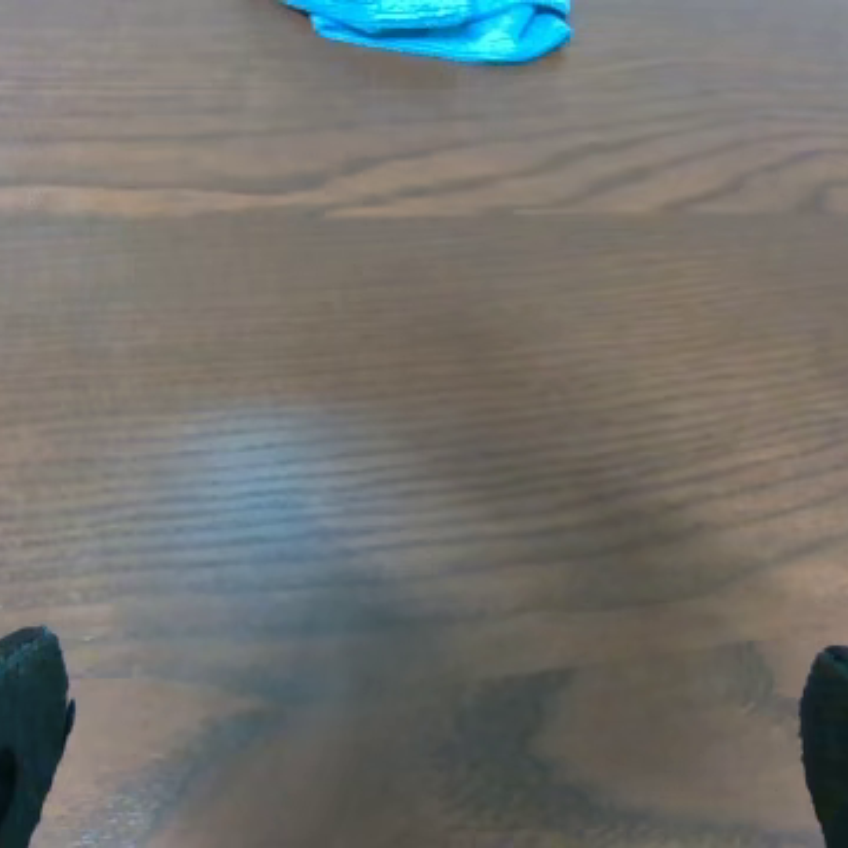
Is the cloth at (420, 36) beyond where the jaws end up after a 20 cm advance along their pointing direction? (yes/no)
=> Yes
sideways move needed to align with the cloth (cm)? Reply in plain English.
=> The left-right offset of the cloth with respect to the end effector is 0.7 cm to the left.
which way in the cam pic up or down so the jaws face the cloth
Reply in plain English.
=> To point right at the cloth, the image-frame shift for the gripper is up.
